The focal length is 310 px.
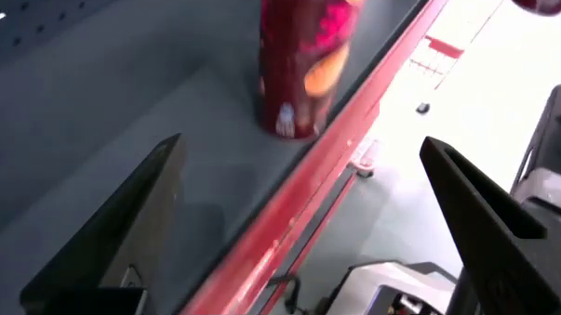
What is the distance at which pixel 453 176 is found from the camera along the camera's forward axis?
101 millimetres

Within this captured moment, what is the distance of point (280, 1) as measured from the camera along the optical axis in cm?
17.0

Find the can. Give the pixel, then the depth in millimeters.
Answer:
[301,62], 198 millimeters

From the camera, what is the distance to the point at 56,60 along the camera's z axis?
0.305 m

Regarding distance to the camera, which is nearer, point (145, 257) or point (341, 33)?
point (145, 257)

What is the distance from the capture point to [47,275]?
0.217 ft

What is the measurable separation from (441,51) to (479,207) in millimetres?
724

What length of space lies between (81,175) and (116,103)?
0.245 feet

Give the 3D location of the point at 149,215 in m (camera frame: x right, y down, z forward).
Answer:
(-0.038, 0.017, 0.089)

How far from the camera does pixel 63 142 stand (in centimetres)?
26.0

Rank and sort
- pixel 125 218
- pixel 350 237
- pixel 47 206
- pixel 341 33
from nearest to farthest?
pixel 125 218
pixel 341 33
pixel 47 206
pixel 350 237

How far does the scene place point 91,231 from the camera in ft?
0.252

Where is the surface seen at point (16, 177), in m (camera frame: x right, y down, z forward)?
(-0.211, 0.016, 0.243)

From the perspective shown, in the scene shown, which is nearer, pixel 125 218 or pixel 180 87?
pixel 125 218

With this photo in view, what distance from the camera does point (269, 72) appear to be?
0.218m

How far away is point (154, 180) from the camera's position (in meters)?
0.094

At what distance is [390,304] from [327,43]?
89.7cm

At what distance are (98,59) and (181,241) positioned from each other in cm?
21.3
